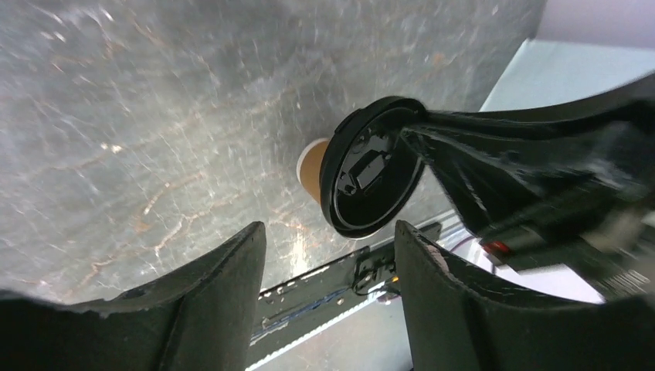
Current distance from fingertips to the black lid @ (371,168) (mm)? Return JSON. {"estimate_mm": 81}
